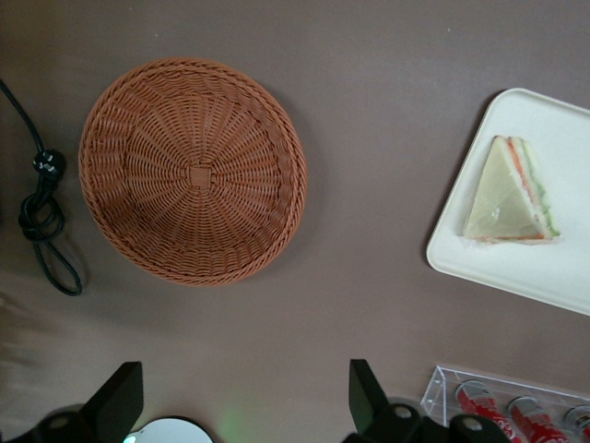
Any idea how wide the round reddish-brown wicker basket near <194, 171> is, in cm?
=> About 29 cm across.
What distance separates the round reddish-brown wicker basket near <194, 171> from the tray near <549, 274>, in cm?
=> Around 55 cm, point to point.
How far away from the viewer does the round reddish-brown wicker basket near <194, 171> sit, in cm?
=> That's 50 cm.
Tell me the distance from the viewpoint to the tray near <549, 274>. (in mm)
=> The camera is 537 mm from the tray near <549, 274>.
